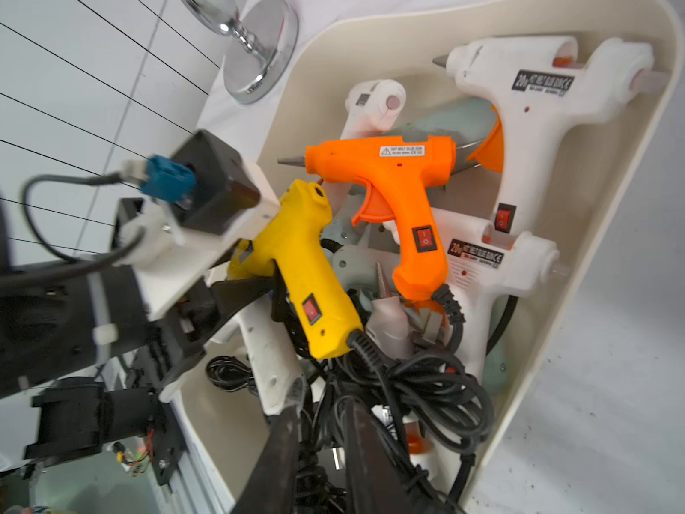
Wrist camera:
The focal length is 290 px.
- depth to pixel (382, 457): 7.2 cm
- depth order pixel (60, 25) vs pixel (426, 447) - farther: pixel (60, 25)
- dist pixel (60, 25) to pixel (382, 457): 65.8 cm
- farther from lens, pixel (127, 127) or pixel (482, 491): pixel (127, 127)
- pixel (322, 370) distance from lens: 20.4 cm
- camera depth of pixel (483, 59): 18.4 cm
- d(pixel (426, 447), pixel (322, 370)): 7.8 cm
